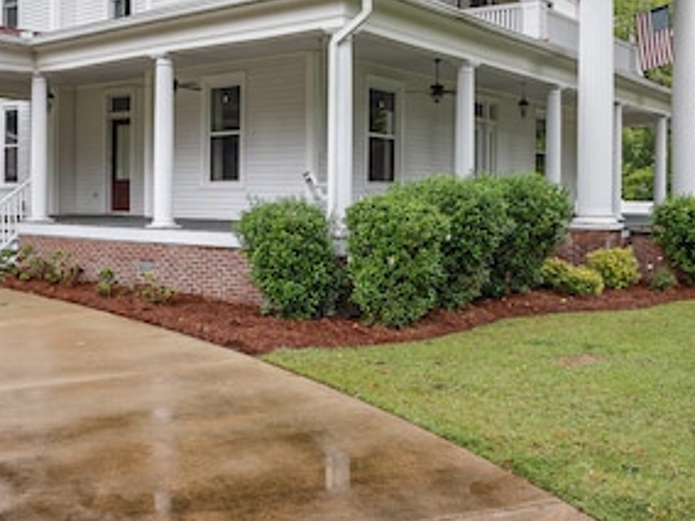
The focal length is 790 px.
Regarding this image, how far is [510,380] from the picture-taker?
22.2 feet

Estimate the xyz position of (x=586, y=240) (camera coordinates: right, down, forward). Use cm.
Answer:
(366, -34, 1230)

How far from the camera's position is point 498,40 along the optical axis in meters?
12.5

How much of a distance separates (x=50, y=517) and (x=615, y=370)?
502cm

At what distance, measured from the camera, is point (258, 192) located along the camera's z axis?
1339 centimetres

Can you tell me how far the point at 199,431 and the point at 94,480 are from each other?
100cm

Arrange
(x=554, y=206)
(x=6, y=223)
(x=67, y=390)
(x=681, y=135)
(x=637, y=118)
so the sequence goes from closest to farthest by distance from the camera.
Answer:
(x=67, y=390) → (x=554, y=206) → (x=6, y=223) → (x=681, y=135) → (x=637, y=118)

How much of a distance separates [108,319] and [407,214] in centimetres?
389

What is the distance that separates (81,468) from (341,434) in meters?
1.65

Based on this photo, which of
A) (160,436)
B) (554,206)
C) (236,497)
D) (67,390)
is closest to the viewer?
(236,497)

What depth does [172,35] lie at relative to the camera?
11340 mm

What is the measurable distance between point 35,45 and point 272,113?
14.0 ft

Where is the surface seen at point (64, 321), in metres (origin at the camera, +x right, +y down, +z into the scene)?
(-3.40, 0.71, 9.40)

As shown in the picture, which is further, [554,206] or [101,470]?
[554,206]

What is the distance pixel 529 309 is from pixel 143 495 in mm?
7028

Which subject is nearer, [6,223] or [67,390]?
[67,390]

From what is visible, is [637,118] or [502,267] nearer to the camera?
[502,267]

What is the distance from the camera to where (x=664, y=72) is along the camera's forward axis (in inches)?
1376

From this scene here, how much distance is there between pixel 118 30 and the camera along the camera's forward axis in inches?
466

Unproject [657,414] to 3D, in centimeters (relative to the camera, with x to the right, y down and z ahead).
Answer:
(219, 107, 585)

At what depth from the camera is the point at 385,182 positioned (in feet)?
44.9

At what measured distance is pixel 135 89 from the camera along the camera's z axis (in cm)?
1508

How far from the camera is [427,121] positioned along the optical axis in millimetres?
14617
